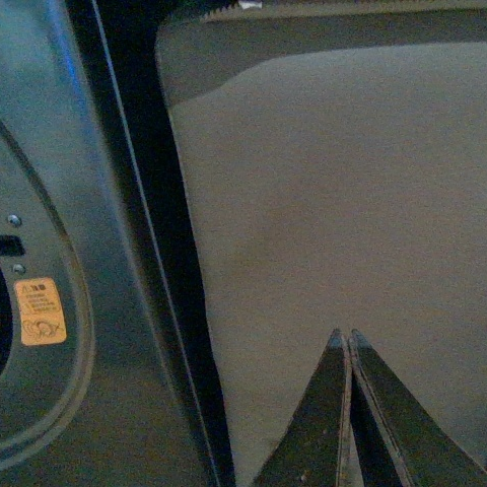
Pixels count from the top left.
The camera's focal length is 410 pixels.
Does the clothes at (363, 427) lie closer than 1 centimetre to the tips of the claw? nope
